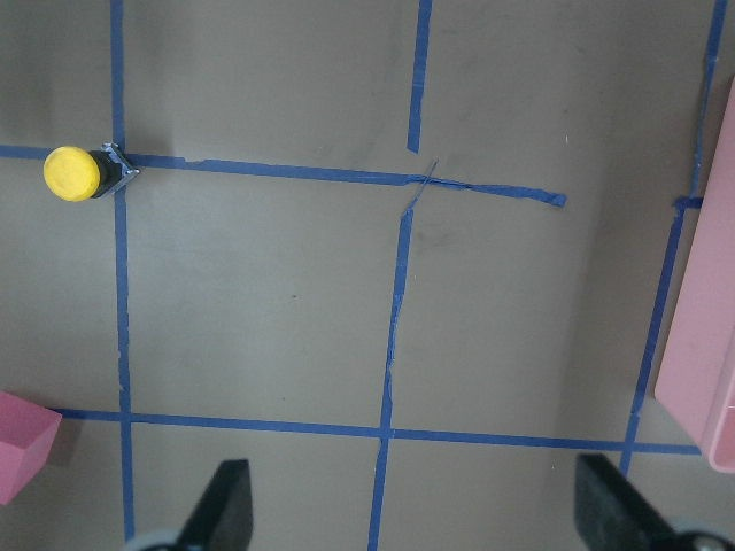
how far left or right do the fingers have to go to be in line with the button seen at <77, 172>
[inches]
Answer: 8.6 in left
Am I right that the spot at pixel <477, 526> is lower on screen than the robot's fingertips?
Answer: yes
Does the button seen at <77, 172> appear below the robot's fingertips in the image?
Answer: no
